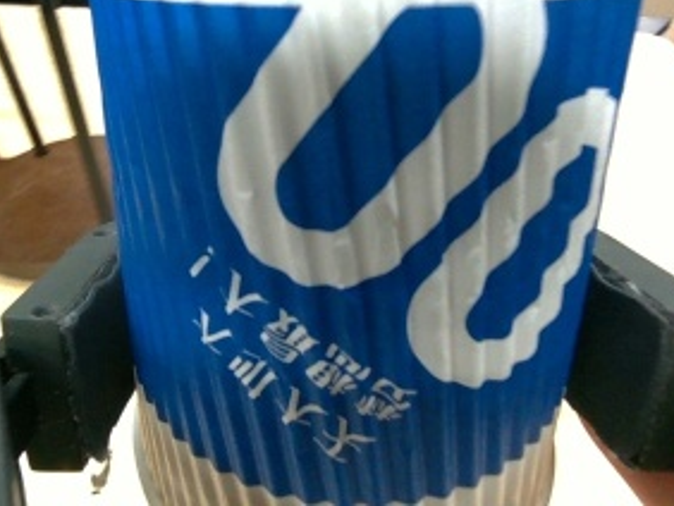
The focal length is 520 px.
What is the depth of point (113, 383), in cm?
7.5
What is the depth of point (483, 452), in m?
0.062
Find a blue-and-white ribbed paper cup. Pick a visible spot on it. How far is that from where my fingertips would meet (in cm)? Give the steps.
Where the fingertips would meet: pixel (336, 249), depth ≈ 11.2 cm
Blue-and-white ribbed paper cup: pixel (362, 82), depth ≈ 4.3 cm
Forward = object depth - fingertip depth = 4.3 - 11.2 = -6.9 cm
Right of the fingertips ≈ -0.3 cm
Down from the fingertips ≈ -1.8 cm
Distance = sqrt(forward^2 + right^2 + down^2) = sqrt((-6.9)^2 + (-0.3)^2 + (-1.8)^2) = 7.1 cm
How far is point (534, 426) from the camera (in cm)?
6.6
